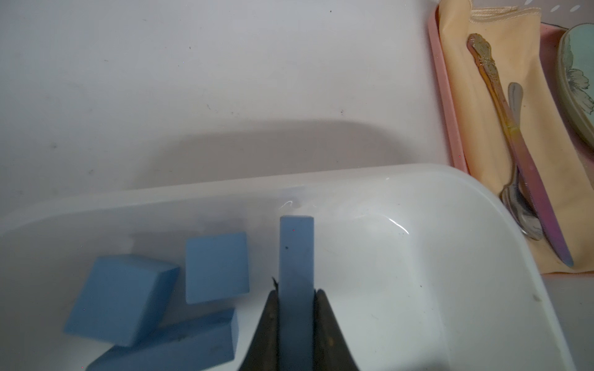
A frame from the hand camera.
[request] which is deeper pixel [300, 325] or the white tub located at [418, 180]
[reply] the white tub located at [418, 180]
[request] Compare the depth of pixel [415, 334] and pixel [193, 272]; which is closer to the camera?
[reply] pixel [193, 272]
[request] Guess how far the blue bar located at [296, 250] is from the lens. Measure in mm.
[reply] 84 millimeters
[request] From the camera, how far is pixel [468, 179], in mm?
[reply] 111 millimeters
